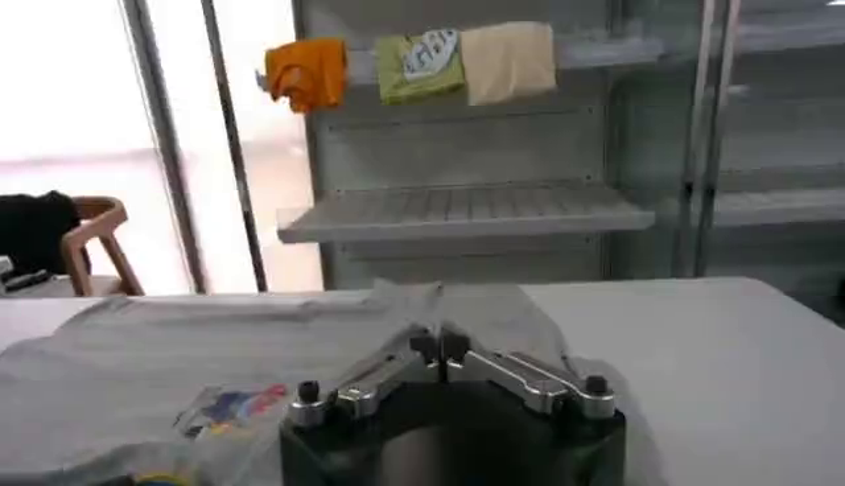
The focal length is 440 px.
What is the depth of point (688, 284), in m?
0.493
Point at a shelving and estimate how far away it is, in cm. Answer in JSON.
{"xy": [564, 206], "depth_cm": 109.9}
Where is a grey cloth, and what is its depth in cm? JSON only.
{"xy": [101, 382], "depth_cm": 39.0}
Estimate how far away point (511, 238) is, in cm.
138.4
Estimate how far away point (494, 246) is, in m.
1.402
